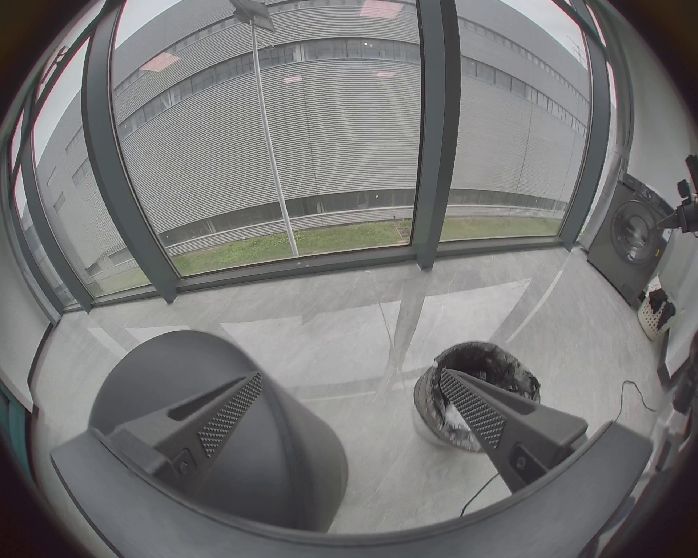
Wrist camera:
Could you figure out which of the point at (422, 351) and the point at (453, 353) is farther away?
Of the point at (422, 351) and the point at (453, 353), the camera is farther from the point at (422, 351).
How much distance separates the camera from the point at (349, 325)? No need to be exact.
The point at (349, 325) has a depth from the camera of 710 mm.
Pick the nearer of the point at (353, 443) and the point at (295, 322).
Of the two, the point at (353, 443) and the point at (295, 322), the one nearest the camera is the point at (353, 443).
